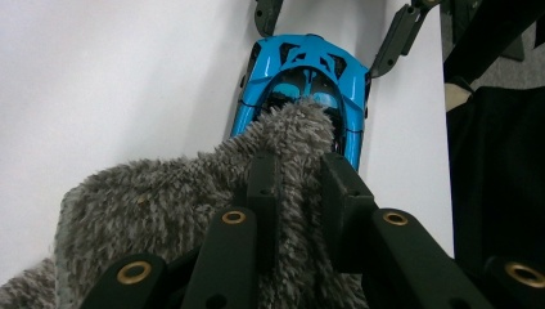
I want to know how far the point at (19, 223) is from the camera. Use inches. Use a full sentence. The camera is separated from the point at (19, 223) by 5.1 in.
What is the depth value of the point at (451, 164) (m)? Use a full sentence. Measured from the camera, the point at (451, 164) is 0.255 m away.
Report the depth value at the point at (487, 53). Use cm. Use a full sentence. Measured from the camera, the point at (487, 53) is 39.1 cm away.
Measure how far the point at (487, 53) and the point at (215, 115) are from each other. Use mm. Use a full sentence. The distance from the point at (487, 53) to the point at (215, 115) is 426 mm.
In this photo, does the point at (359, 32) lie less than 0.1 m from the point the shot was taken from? no
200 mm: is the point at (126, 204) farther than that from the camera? no
